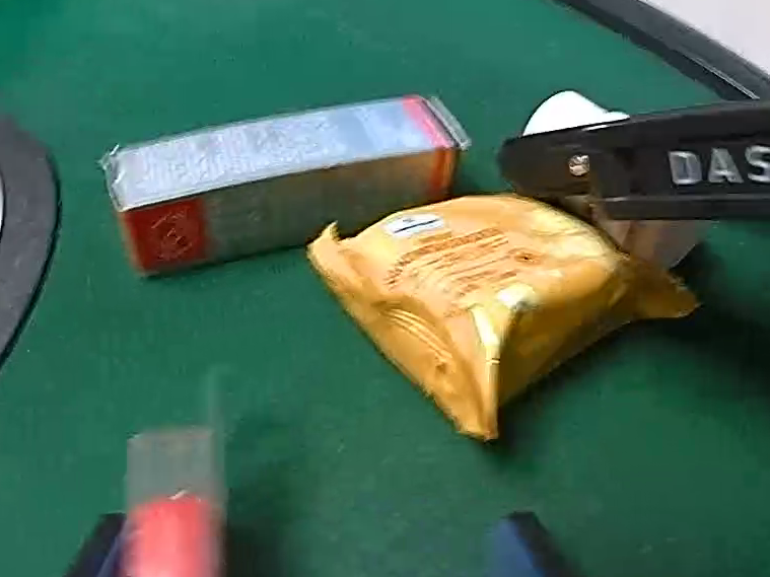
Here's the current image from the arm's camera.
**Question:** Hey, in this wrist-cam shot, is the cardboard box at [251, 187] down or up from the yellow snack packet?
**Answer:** up

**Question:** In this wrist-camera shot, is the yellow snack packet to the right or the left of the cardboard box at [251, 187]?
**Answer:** right

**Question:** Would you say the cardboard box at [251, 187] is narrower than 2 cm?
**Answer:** no

